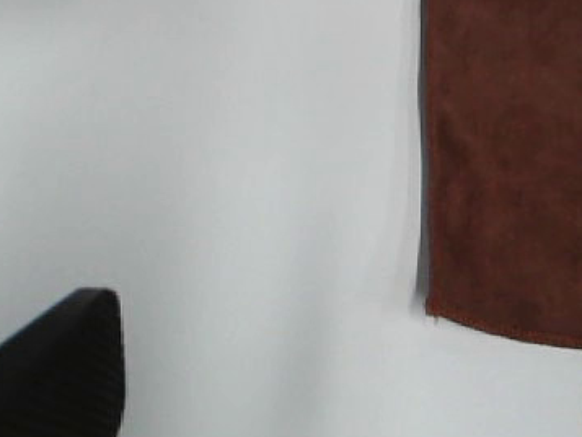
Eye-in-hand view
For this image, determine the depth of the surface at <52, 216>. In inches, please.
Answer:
Around 11.2 inches.
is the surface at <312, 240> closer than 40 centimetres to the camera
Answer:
Yep.
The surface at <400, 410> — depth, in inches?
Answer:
Around 12.4 inches.
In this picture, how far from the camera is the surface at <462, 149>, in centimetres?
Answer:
Around 35.0 centimetres.
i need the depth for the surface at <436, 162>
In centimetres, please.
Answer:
Around 34.3 centimetres.
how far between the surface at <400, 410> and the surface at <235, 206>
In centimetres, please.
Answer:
Around 10.1 centimetres.
